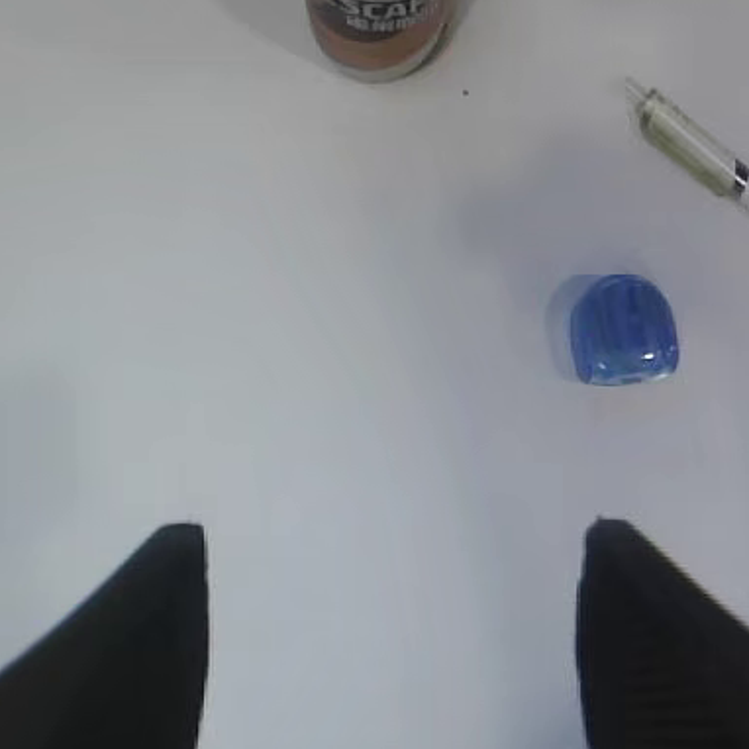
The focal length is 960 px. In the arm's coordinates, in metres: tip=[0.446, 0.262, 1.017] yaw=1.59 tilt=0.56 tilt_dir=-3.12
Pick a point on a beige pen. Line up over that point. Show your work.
Beige pen: pixel (669, 128)
Going straight down, the gripper lands at: (384, 546)
Gap right in the image ≈ 0.109 m
Gap up in the image ≈ 0.162 m
Image right, in the arm's axes = (cos(yaw), sin(yaw)) = (cos(1.59), sin(1.59)) = (-0.019, 1.000)
Image up, in the arm's axes = (-sin(yaw), cos(yaw)) = (-1.000, -0.019)
Move = gap right × image right + gap up × image up = 0.109 × (-0.019, 1.000) + 0.162 × (-1.000, -0.019) = (-0.164, 0.106) m
New position = tip + move = (0.446, 0.262) + (-0.164, 0.106) = (0.282, 0.368) m
Distance to move = √((-0.164)² + 0.106²) = 0.195 m
Lined up to begin with (within 0.02 m)? 0.195 ≥ 0.02, so no
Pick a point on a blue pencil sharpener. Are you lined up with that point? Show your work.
Blue pencil sharpener: pixel (624, 344)
Going straight down, the gripper lands at: (384, 546)
Gap right in the image ≈ 0.086 m
Gap up in the image ≈ 0.074 m
Image right, in the arm's axes = (cos(yaw), sin(yaw)) = (cos(1.59), sin(1.59)) = (-0.019, 1.000)
Image up, in the arm's axes = (-sin(yaw), cos(yaw)) = (-1.000, -0.019)
Move = gap right × image right + gap up × image up = 0.086 × (-0.019, 1.000) + 0.074 × (-1.000, -0.019) = (-0.076, 0.085) m
New position = tip + move = (0.446, 0.262) + (-0.076, 0.085) = (0.370, 0.347) m
Distance to move = √((-0.076)² + 0.085²) = 0.114 m
Lined up (within 0.02 m)? 0.114 ≥ 0.02, so no
